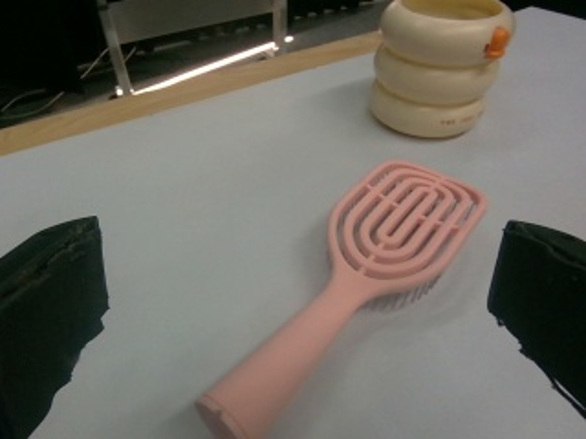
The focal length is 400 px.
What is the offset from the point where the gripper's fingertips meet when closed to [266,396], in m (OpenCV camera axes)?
(-0.011, 0.067, 0.053)

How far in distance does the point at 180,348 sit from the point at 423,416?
0.420 feet

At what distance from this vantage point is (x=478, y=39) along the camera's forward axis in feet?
0.991

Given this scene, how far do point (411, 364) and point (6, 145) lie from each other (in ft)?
1.391

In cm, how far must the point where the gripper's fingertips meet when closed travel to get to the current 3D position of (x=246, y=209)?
18.5

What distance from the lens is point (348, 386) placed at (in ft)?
0.667

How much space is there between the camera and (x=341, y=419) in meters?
0.192

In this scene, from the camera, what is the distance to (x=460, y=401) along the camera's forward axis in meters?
0.201

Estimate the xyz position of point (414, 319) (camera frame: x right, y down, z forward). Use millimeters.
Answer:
(69, 57, 233)

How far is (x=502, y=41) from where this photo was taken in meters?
0.306

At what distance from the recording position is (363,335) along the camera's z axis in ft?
0.735

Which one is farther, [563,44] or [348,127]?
[563,44]

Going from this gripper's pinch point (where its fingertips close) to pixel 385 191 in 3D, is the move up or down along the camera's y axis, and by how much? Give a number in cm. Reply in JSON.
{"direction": "up", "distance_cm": 2.6}

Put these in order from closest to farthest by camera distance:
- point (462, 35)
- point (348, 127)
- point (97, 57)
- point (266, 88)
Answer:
point (462, 35)
point (348, 127)
point (266, 88)
point (97, 57)

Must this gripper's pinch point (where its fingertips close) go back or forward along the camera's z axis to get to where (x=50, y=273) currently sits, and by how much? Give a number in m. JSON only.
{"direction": "back", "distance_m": 0.049}

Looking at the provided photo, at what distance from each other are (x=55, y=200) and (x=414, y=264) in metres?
0.267

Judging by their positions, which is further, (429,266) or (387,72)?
(387,72)

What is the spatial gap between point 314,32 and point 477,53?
6.964 ft

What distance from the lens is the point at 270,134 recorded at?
14.55 inches

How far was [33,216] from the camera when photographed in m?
0.284

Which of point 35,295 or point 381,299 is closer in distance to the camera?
point 35,295

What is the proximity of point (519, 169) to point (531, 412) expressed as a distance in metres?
0.204

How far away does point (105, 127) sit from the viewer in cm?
37.5

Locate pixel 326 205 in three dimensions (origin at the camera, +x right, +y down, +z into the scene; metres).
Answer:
(0.025, -0.010, 0.301)

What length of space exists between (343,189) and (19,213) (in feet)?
0.819

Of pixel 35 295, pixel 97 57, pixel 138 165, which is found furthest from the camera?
pixel 97 57

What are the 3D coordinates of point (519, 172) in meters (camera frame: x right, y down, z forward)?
(0.181, -0.038, 0.334)
